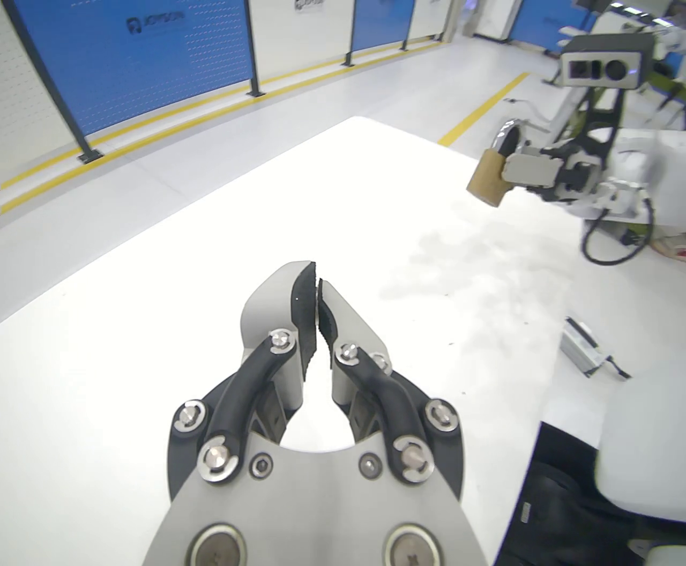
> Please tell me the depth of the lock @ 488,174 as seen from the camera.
21.6 cm
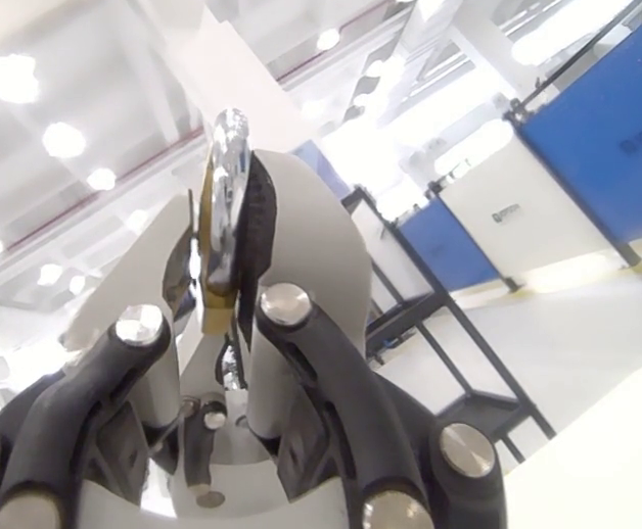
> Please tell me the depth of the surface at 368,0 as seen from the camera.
431.0 cm
